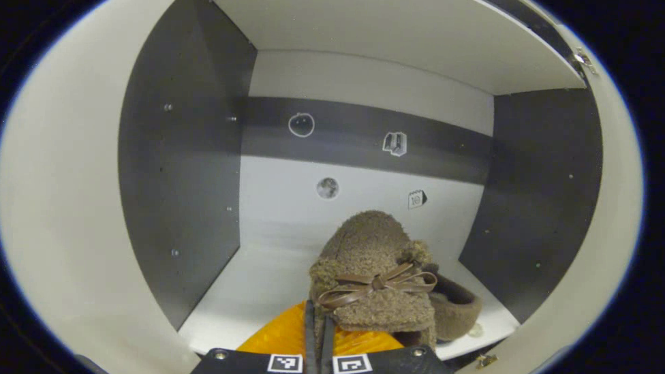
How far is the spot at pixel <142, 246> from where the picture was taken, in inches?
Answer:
4.9 inches
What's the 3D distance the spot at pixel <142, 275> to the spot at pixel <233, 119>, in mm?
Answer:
277 millimeters
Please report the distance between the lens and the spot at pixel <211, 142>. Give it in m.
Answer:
0.245 meters
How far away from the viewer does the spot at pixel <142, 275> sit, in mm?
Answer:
116 millimeters
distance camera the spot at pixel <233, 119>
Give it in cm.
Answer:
30.0 centimeters
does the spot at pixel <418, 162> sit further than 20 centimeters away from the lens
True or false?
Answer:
true
